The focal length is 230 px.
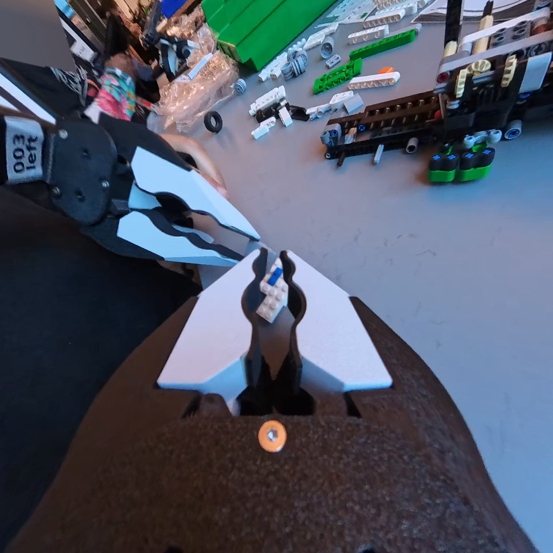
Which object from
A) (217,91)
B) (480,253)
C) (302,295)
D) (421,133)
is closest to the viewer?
(302,295)

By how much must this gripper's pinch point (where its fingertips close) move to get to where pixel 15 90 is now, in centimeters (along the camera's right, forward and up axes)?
(-50.7, 29.9, 34.7)

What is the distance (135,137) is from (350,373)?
0.628 ft

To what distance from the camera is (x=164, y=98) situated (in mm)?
453

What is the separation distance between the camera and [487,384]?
0.350 feet

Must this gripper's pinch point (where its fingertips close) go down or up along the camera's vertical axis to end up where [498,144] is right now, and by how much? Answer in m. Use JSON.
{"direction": "up", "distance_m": 0.072}

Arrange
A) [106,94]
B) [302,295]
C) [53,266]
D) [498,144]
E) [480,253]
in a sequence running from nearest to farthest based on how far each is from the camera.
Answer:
[302,295], [480,253], [498,144], [53,266], [106,94]

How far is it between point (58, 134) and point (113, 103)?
0.87 metres

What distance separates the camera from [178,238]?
0.554 ft

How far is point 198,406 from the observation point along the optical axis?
6.1 cm

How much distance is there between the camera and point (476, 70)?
128mm

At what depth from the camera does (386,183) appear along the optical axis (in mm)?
183

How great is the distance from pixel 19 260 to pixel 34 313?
0.05 metres

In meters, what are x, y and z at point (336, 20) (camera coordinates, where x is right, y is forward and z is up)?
(0.094, 0.363, 0.401)

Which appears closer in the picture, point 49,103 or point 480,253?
point 480,253

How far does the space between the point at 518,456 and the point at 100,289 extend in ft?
0.97

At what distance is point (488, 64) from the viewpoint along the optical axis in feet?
0.41

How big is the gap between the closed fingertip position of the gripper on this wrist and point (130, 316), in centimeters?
16.7

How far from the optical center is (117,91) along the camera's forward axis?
797 mm

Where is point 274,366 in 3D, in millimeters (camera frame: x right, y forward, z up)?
(-2, 160, -62)

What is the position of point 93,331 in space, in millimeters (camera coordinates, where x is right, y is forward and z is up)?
(-153, 194, -46)

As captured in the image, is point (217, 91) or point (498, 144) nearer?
point (498, 144)

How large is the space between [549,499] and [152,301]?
291 millimetres

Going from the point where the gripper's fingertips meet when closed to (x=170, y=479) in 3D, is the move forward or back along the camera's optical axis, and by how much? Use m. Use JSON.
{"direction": "back", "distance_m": 0.109}

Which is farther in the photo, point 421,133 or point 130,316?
point 130,316

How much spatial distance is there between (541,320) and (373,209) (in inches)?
4.41

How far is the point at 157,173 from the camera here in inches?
6.29
